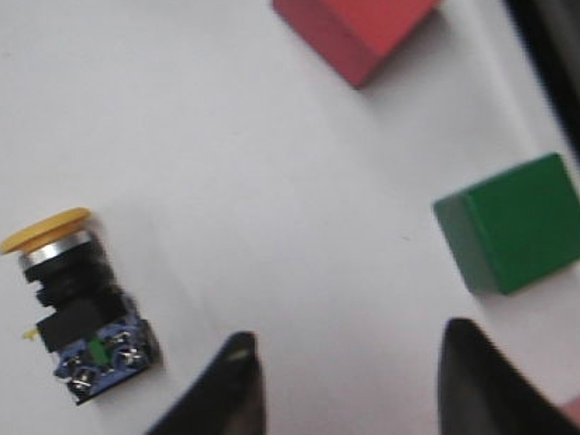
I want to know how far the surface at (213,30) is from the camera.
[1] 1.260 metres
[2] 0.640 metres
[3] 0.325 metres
[3]
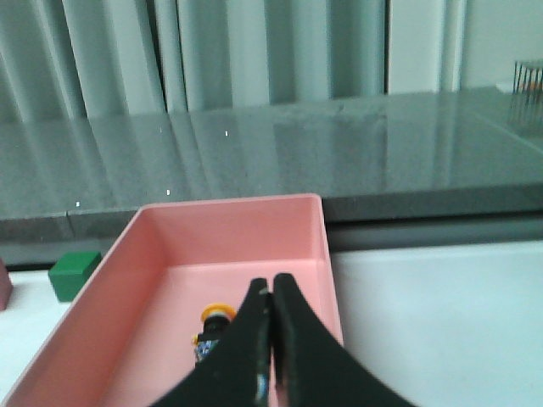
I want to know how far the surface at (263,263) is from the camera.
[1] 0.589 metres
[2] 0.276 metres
[1]
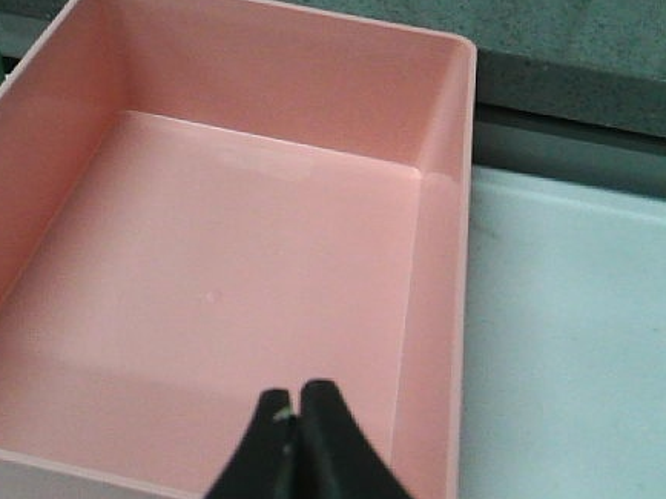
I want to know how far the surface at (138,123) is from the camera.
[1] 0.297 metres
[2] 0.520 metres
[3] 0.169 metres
[2]
